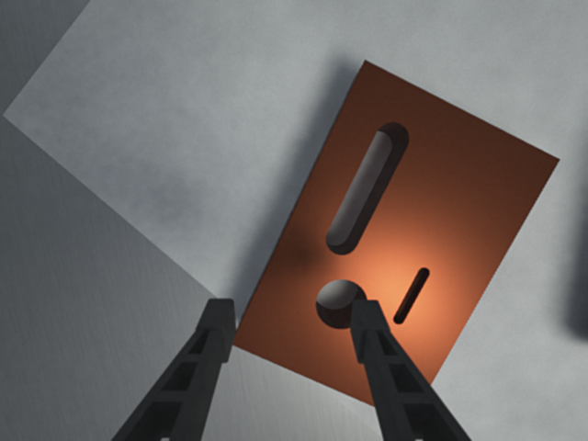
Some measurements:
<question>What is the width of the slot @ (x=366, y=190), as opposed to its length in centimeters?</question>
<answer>Roughly 1.7 cm.</answer>
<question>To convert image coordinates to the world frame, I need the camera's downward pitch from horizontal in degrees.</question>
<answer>Roughly 83°.</answer>
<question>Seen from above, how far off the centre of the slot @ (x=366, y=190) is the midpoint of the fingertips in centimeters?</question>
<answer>Roughly 6.0 cm.</answer>
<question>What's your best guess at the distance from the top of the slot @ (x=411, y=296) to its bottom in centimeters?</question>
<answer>Roughly 0.7 cm.</answer>
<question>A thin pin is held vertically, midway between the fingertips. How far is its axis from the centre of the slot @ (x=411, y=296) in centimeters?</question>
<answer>Roughly 6.2 cm.</answer>
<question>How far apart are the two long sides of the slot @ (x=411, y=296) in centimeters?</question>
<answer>Roughly 0.7 cm.</answer>
